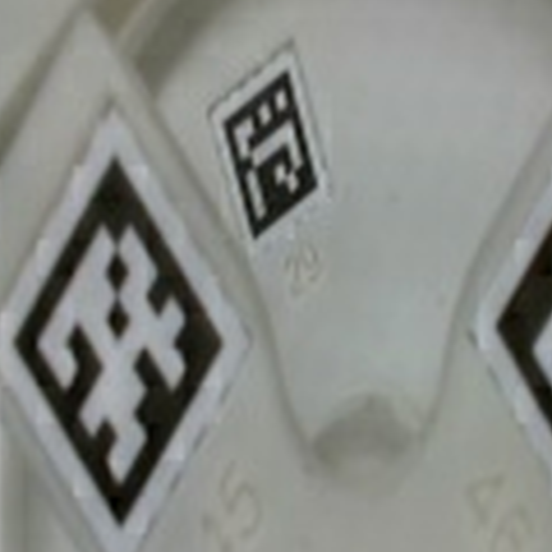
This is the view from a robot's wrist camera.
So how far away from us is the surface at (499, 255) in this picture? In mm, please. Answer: 92 mm
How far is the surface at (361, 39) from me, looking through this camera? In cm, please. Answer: 19.9 cm
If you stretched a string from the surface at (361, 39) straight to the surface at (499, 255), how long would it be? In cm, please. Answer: 11.2 cm
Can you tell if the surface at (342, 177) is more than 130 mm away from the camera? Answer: Yes
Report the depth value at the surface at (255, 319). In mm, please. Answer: 97 mm
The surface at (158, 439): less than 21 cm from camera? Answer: Yes
